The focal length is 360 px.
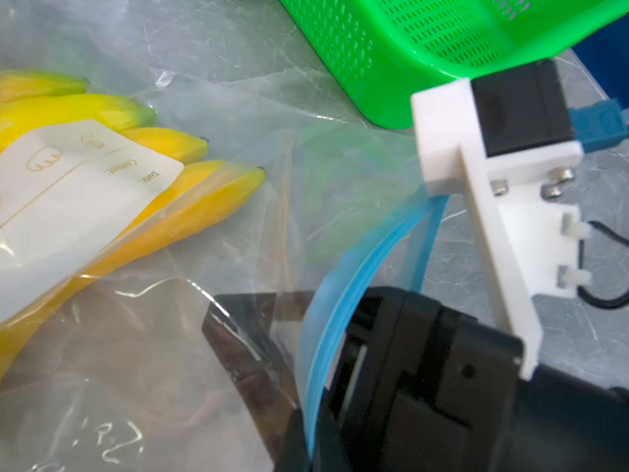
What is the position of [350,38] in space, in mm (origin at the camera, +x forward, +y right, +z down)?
(238, 24, -126)

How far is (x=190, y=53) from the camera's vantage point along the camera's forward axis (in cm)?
26.6

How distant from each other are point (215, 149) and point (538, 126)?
196 mm

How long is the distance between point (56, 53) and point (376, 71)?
219 mm

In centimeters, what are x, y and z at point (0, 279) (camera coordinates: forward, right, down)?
(14.0, -12.3, 1.6)

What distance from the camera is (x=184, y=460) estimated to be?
188mm

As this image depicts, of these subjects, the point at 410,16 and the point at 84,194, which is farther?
the point at 410,16

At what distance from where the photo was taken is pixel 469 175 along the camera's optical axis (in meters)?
0.115

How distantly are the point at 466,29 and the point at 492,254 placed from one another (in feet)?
1.090

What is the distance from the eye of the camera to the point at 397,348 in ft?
0.317

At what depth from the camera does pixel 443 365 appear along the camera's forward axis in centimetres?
8.9

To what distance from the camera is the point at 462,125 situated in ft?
0.396

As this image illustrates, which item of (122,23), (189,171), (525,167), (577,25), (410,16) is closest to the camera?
(525,167)

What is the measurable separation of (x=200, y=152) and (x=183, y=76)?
81mm

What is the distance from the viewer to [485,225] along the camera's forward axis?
10.6 centimetres

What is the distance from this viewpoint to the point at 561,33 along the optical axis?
227mm

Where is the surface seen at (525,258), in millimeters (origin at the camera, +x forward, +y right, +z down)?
(114, 67, 7)

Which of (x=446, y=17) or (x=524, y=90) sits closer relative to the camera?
(x=524, y=90)

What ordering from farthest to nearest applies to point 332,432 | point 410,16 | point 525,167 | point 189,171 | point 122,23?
point 410,16 → point 122,23 → point 189,171 → point 525,167 → point 332,432

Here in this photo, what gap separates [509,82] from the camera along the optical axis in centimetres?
11.8

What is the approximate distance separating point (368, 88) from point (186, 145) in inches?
5.23

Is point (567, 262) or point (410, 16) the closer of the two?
point (567, 262)

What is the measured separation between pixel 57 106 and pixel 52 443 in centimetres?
15.7
